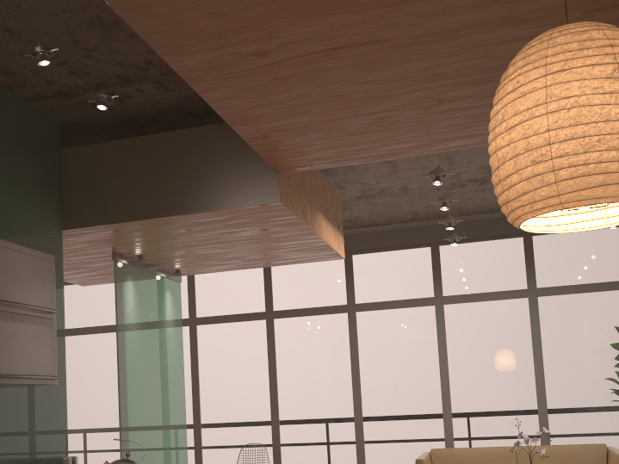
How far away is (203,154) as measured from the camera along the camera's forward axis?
503 centimetres

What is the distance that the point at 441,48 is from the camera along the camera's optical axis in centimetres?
332

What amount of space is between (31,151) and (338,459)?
17.8 feet

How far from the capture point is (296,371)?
907cm

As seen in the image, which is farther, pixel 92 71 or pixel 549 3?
pixel 92 71

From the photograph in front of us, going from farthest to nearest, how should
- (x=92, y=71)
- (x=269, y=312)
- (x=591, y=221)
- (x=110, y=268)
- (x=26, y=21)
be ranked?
(x=269, y=312) → (x=110, y=268) → (x=92, y=71) → (x=26, y=21) → (x=591, y=221)

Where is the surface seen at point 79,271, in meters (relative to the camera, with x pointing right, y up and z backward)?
(-2.05, -0.35, -6.68)

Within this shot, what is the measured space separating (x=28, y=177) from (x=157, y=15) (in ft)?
7.86

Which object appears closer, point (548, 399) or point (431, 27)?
point (431, 27)

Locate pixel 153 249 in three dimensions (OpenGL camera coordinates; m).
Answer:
(-1.23, -0.13, -5.96)

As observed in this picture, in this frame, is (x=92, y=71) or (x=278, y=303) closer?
(x=92, y=71)

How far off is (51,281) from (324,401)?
17.2 ft

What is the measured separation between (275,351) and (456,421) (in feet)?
7.48

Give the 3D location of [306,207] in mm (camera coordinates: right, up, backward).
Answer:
(-27, 175, -5544)

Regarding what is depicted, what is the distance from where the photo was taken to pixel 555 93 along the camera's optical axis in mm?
1751

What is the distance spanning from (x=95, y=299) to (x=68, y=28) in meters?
6.28

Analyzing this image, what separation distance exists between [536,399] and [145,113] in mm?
5449

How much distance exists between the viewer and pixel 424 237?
9005mm

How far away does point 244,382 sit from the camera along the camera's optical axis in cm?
920

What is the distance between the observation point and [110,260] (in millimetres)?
6280

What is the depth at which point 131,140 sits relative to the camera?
518cm

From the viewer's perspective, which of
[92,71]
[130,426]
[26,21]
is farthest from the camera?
[130,426]

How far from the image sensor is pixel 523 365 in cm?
849
